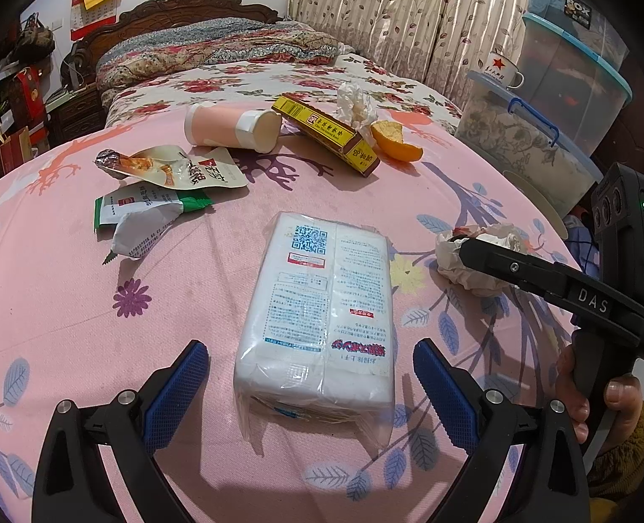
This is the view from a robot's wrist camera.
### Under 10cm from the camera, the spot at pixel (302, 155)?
No.

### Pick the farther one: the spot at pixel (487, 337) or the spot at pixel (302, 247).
spot at pixel (487, 337)

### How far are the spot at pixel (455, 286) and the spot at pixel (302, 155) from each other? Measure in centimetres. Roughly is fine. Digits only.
19

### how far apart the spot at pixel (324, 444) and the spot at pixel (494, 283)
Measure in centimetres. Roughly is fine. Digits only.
15

